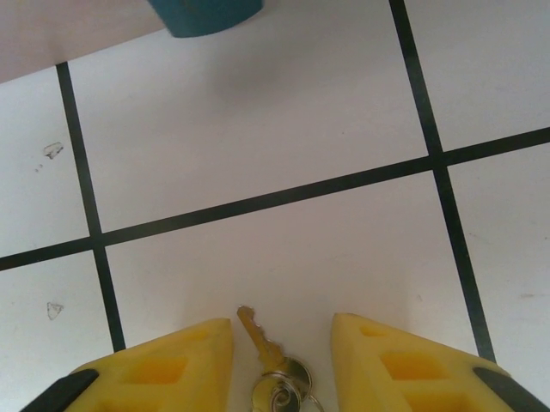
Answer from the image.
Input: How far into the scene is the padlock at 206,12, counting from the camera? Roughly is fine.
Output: About 3 inches.
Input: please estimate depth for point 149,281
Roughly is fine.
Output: About 4 inches.
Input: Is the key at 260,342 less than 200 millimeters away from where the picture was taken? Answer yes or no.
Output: Yes.
